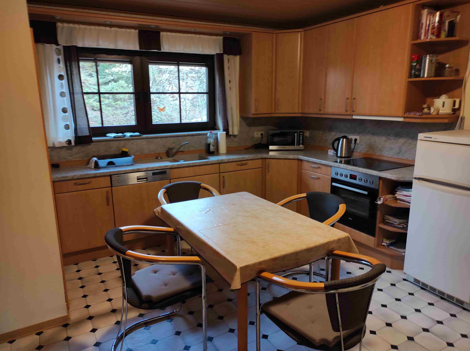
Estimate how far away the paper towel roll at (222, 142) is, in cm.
438.3
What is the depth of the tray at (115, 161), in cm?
361.4
